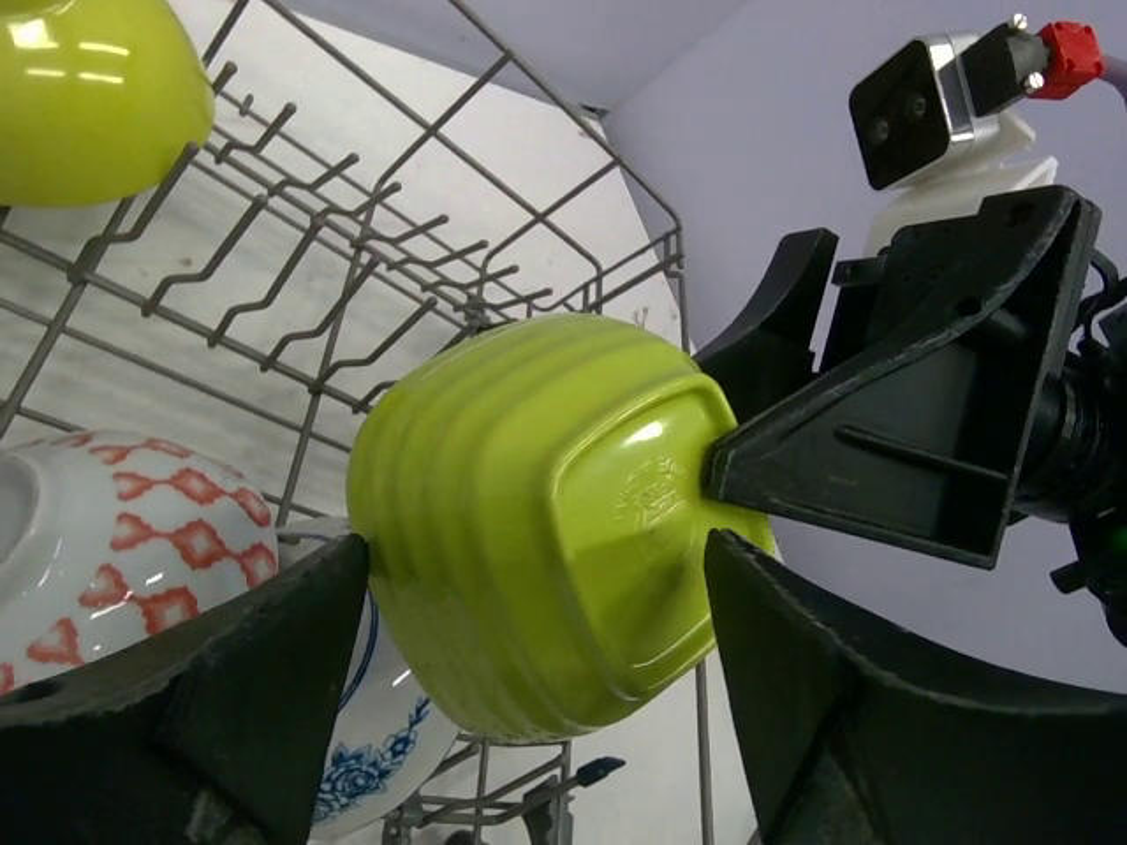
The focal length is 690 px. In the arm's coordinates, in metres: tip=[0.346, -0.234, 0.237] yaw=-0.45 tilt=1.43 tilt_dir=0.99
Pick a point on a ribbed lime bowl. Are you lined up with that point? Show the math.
Ribbed lime bowl: at (502, 493)
Where the gripper would land if lowered straight down: (536, 541)
Error right in the picture ≈ -0.020 m
Error up in the picture ≈ 0.002 m
Picture right, in the arm's axes = (cos(yaw), sin(yaw)) = (cos(-0.45), sin(-0.45)) = (0.900, -0.435)
Picture up, in the arm's axes = (-sin(yaw), cos(yaw)) = (0.435, 0.900)
Move = error right * picture right + error up * picture up = -0.020 * (0.900, -0.435) + 0.002 * (0.435, 0.900) = (-0.017, 0.010) m
Goal = tip + move = (0.346, -0.234) + (-0.017, 0.010) = (0.329, -0.224) m
Distance to move = sqrt((-0.017)^2 + 0.010^2) = 0.01972 m
Lined up (within 0.02 m)? 0.01972 < 0.02, so yes
